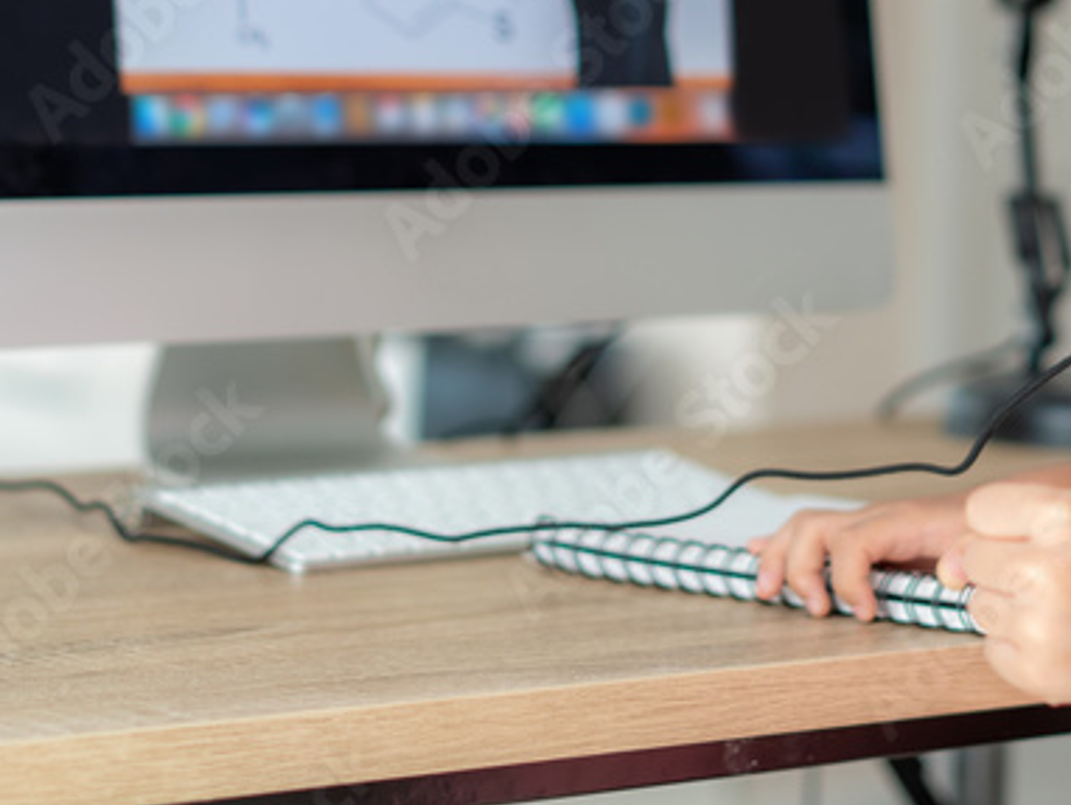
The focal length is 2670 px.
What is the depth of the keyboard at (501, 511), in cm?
126.6
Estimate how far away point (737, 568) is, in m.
1.134
